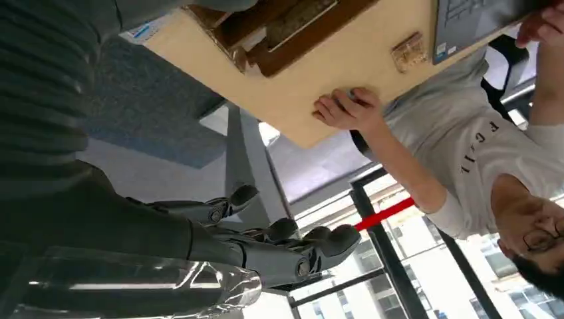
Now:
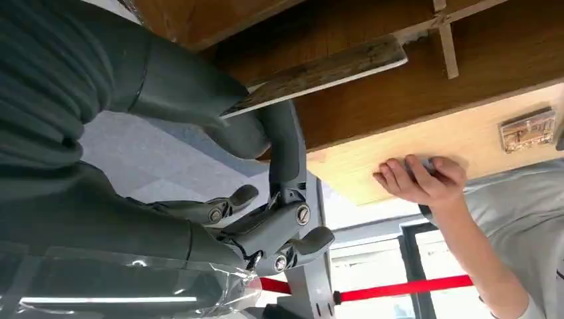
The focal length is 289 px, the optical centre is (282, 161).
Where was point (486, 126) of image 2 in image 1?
[381, 54]
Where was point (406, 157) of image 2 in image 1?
[333, 92]
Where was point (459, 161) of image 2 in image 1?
[372, 89]
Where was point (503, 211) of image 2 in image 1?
[419, 133]
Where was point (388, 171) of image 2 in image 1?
[322, 106]
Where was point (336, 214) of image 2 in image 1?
[291, 187]
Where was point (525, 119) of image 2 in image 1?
[405, 43]
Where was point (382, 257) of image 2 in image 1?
[340, 215]
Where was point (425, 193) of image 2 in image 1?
[353, 117]
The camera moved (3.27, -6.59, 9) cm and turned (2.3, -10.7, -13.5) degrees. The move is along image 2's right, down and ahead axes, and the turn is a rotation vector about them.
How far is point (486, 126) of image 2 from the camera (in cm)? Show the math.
Same point in image 1: (381, 54)
Lens distortion: small
With the camera's turn undone = (381, 54) rotated by (-2.3, 10.7, 13.5) degrees = (468, 92)
Disparity in y = 92 - 126 = -34 px
Pixels from centre = 92 - 161 = -69 px
Depth = (focal length * move down - pixels from centre * move ahead) / disparity = (289 * (-6.59) - (-69) * 9) / (-34) = (-1904.51 - (-621)) / (-34) = -1283.51 / (-34) = 37.8 cm
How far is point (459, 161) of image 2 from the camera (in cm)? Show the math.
Same point in image 1: (372, 89)
Lens distortion: small
With the camera's turn undone = (372, 89) rotated by (-2.3, 10.7, 13.5) degrees = (449, 127)
Disparity in y = 127 - 161 = -34 px
Pixels from centre = 127 - 161 = -34 px
Depth = (focal length * move down - pixels from centre * move ahead) / disparity = (289 * (-6.59) - (-34) * 9) / (-34) = (-1904.51 - (-306)) / (-34) = -1598.51 / (-34) = 47.0 cm
